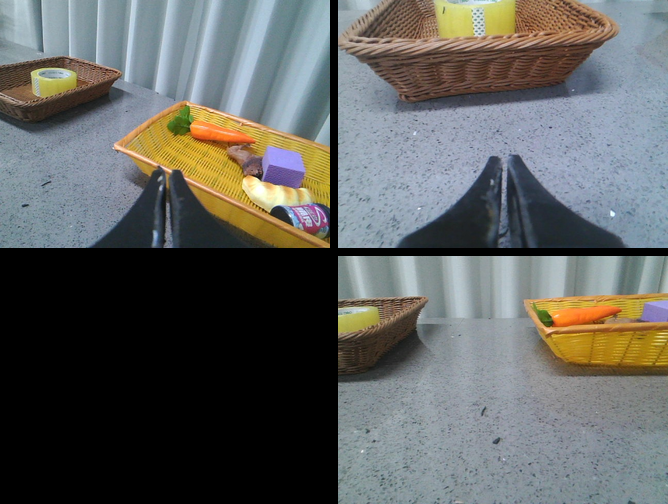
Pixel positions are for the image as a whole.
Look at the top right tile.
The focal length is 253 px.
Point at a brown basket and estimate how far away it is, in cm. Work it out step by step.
Pixel: (492, 62)
Opposite edges: (345, 51), (593, 51)
Size in the image = 593 - 345 = 248 px
Actual size ~ 19.8 cm
Distance from the camera = focal length * actual size / size in the image = 253 * 19.8 / 248 = 20.2 cm
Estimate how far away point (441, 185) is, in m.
0.168
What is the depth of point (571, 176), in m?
0.174
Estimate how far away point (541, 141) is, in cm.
20.2
